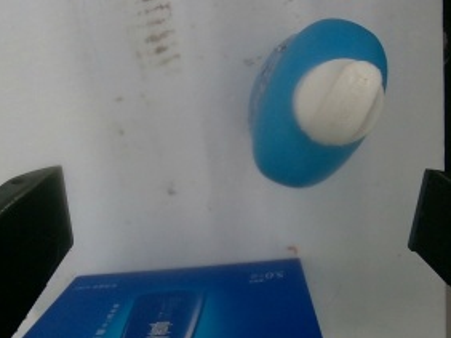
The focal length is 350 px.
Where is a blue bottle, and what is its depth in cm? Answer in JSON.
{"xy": [315, 103], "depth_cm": 12.8}
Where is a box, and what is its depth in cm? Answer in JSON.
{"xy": [231, 311], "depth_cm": 28.8}
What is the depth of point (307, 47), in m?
0.150
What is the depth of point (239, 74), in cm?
31.3
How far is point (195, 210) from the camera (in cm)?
35.1
